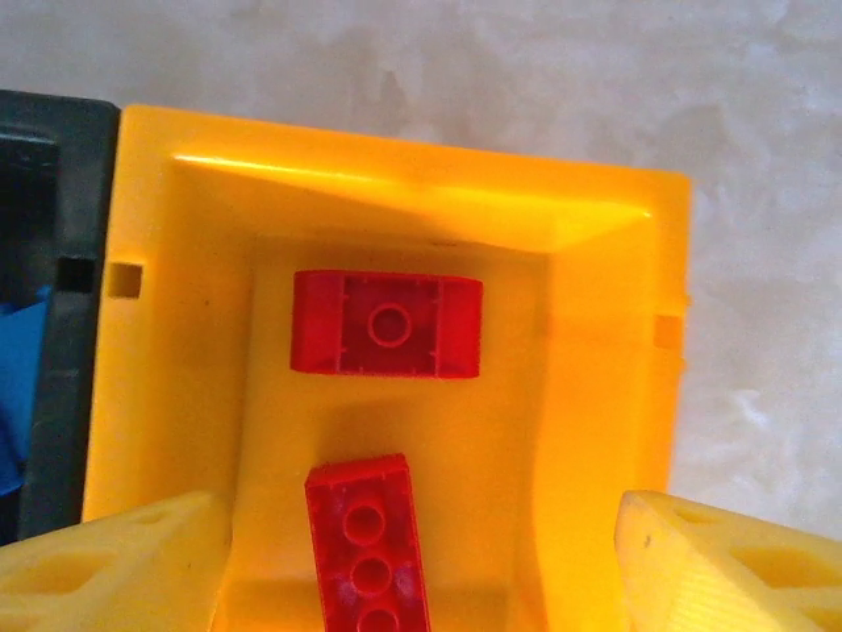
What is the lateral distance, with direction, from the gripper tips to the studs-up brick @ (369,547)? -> Left: 1.6 cm
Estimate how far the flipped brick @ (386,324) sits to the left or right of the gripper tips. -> Left: 1.1 cm
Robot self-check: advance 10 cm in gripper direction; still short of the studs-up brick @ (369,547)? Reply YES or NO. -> NO
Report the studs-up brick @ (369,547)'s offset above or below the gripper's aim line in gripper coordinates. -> Down: 5.5 cm
